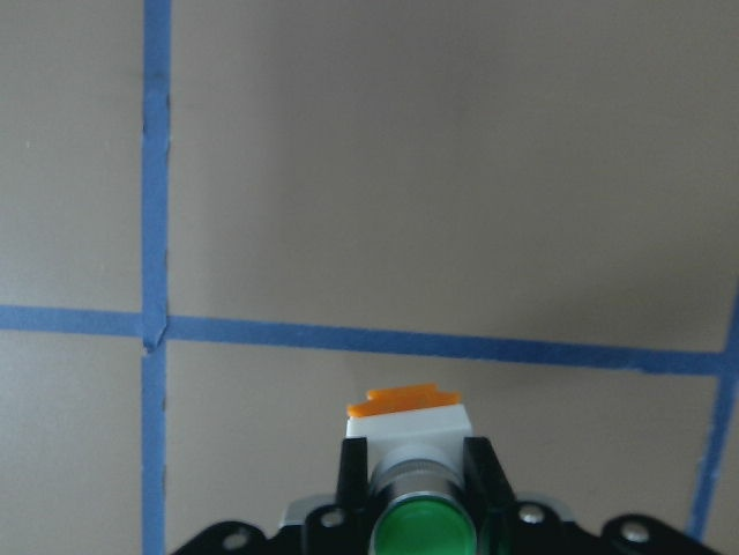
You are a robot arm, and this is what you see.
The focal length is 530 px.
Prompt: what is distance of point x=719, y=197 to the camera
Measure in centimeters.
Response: 21.1

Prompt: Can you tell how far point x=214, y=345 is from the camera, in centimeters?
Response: 21.8

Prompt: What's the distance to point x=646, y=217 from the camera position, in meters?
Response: 0.212

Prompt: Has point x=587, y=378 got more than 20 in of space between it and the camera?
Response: no

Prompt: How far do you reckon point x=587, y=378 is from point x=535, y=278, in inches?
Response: 1.9

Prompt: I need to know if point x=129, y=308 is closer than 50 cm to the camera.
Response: yes

